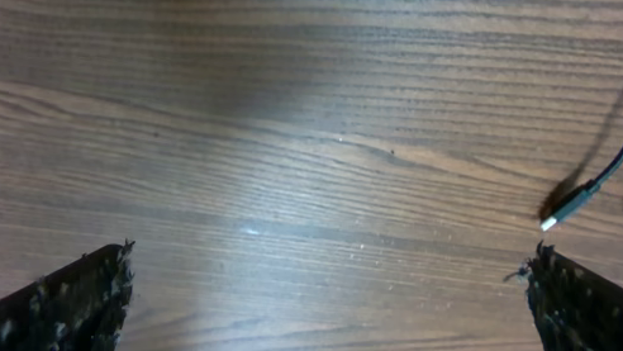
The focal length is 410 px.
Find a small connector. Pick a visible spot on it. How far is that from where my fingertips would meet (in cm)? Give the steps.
Where the fingertips would meet: pixel (330, 269), depth ≈ 9.5 cm
Small connector: pixel (579, 197), depth ≈ 29.5 cm
Forward = object depth - fingertip depth = 29.5 - 9.5 = 20.0 cm
Right of the fingertips ≈ 17.8 cm
Down from the fingertips ≈ 1.9 cm
Total distance = sqrt(forward^2 + right^2 + down^2) = sqrt(20.0^2 + 17.8^2 + 1.9^2) = 26.8 cm
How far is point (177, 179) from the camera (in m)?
0.26
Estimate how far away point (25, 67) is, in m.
0.22
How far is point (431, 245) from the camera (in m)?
0.30
